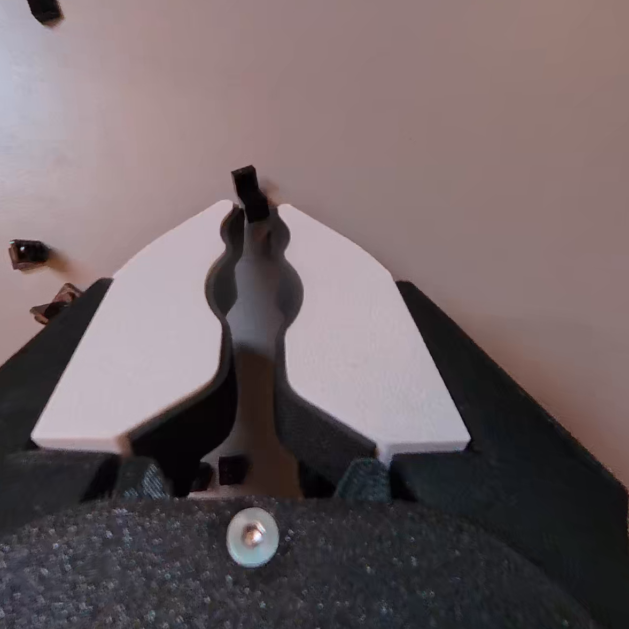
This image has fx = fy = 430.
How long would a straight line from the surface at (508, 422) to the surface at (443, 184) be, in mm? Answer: roughly 102mm
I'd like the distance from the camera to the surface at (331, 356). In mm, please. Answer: roughly 80mm
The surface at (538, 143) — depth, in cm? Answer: roughly 15.5cm
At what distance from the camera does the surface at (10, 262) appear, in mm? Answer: roughly 136mm
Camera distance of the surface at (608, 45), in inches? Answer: roughly 6.0in
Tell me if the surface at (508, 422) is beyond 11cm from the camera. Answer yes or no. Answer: no
